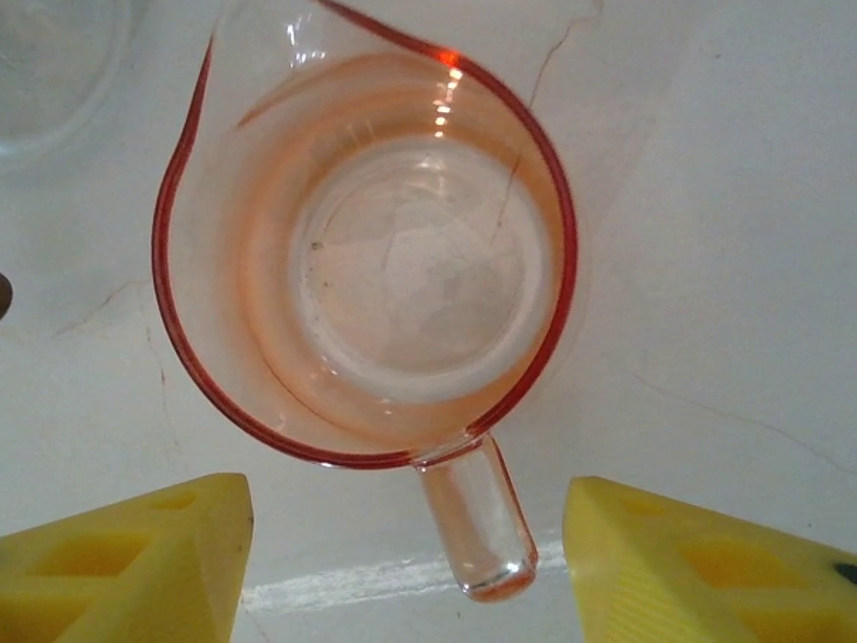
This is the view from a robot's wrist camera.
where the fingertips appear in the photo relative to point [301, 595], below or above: above
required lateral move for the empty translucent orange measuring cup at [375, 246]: left
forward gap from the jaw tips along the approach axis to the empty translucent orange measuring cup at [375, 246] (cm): 10.1
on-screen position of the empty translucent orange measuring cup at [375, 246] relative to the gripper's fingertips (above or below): above
